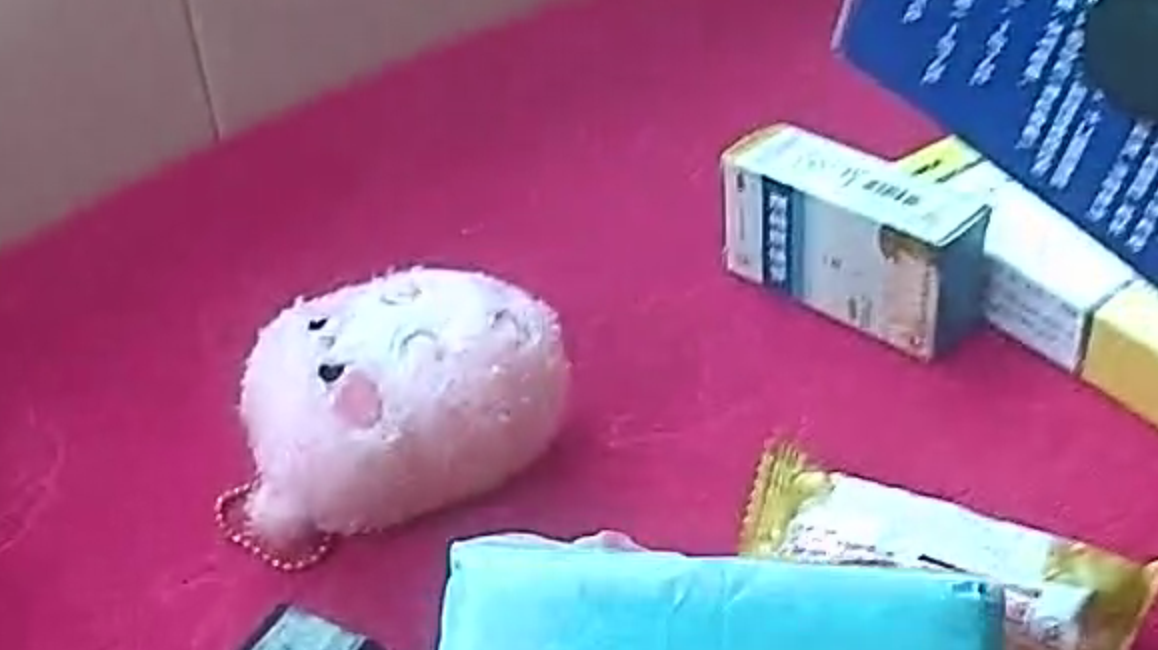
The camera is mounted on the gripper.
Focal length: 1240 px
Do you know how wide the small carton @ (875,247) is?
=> Approx. 42 mm.
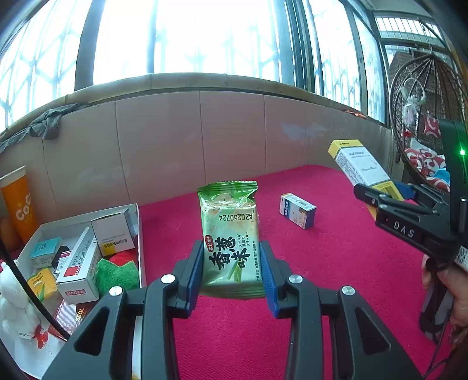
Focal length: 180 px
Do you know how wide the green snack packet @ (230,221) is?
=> Approx. 36 mm.
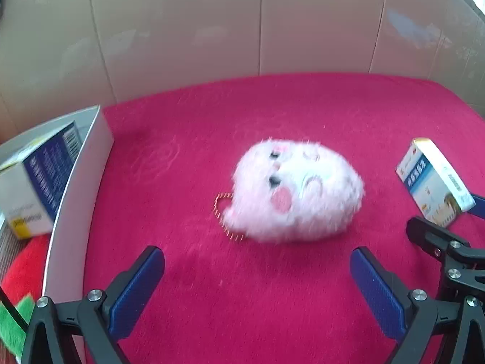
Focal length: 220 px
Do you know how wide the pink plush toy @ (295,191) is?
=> Approx. 67 mm.
